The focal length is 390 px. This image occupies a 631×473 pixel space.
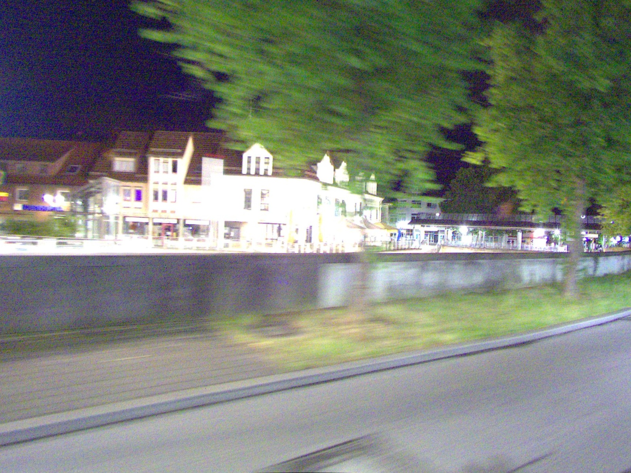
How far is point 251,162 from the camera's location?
38.3 m

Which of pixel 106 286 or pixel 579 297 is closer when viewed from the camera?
pixel 106 286

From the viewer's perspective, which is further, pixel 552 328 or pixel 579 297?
pixel 579 297

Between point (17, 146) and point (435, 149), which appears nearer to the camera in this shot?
point (435, 149)

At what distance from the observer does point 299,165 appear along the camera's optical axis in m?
8.79

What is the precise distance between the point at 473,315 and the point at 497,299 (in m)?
1.79

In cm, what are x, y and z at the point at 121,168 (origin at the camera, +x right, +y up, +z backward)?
(-1982, 670, -3920)

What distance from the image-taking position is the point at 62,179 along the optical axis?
38.4 metres

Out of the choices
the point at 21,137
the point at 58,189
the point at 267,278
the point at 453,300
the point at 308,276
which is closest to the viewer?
the point at 267,278

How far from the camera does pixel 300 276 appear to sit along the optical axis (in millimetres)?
7091

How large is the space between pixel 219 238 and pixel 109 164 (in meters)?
13.7

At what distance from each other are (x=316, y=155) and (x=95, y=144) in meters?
43.6

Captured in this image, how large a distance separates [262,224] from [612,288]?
1331 inches

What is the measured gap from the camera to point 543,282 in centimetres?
1243

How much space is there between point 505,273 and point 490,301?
3338mm

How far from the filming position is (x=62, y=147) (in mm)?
41318

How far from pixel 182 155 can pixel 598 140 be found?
36014mm

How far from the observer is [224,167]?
38.4 metres

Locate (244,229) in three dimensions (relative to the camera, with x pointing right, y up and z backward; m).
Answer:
(-7.68, 0.76, -41.89)

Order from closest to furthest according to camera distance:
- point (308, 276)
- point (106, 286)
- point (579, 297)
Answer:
point (106, 286) < point (308, 276) < point (579, 297)

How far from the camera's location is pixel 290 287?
274 inches

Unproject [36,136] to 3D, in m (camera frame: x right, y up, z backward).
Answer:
(-31.11, 10.65, -42.43)

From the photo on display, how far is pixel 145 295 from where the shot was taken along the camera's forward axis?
5.62 metres
